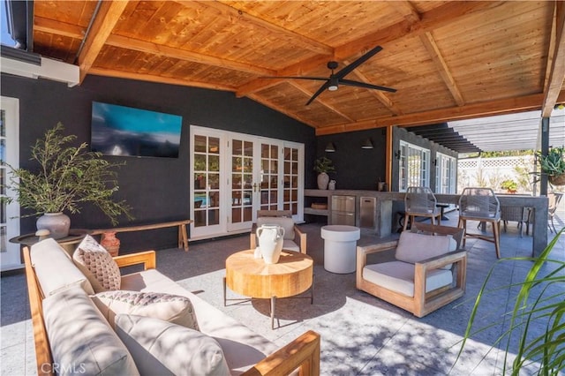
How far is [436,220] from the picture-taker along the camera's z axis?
23.9 feet

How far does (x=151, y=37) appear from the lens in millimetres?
3463

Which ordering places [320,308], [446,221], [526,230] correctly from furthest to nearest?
[446,221] → [526,230] → [320,308]

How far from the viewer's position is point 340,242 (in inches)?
143

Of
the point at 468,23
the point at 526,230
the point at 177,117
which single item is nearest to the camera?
the point at 468,23

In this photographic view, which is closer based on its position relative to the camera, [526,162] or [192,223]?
[192,223]

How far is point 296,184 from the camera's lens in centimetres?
743

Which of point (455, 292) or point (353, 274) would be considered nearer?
point (455, 292)

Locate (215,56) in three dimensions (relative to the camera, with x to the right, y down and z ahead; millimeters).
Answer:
(-963, -1895, 4113)

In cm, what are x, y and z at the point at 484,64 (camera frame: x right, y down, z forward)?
(296, -181, 417)

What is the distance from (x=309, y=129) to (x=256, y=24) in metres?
4.59

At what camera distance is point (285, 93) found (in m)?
5.90

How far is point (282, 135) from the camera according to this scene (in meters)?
6.95

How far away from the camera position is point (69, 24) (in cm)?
308

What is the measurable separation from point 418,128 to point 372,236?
3.23 metres

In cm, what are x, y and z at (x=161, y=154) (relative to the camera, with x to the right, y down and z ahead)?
(-201, -55, 472)

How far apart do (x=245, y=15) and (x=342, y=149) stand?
4.77m

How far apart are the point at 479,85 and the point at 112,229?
6.21 metres

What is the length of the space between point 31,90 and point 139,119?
1280mm

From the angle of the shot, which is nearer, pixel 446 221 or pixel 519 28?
pixel 519 28

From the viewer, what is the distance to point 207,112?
18.0 feet

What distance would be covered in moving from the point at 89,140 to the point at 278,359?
432 centimetres

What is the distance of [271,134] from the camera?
6695 millimetres
